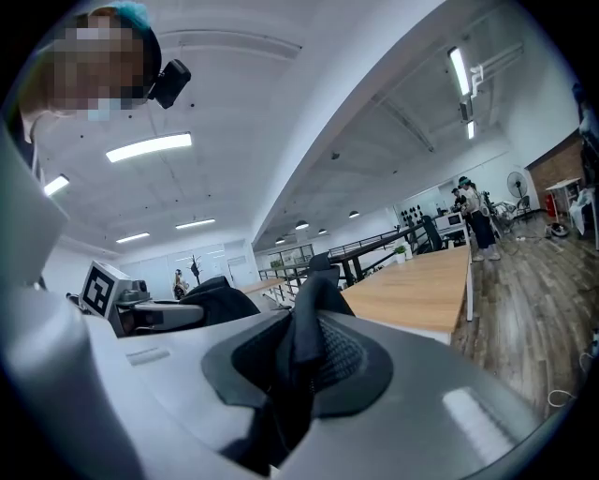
### How far off is pixel (211,217) from whoever took this picture?
Its depth is about 5.10m.

### what's the real distance pixel (361,168) to pixel (208,233)
Approximately 6.37m.

### How far is pixel (383,222) from me, looking through this camera?
That's 6.40m.

### Ranking pixel (276,167) and pixel (179,257) by distance from the camera, which comes out farther?
Looks like pixel (179,257).

### what is distance of pixel (208,233) to the camera
Around 4.90m.

### How long would a straight line from pixel (331,162) to pixel (179,257) be?
That's roughly 6.24m.

### what is distance of pixel (361,168) to the camera
4.76m.

### What depth does the camera see pixel (331,162) at?
Roughly 4.03m from the viewpoint.

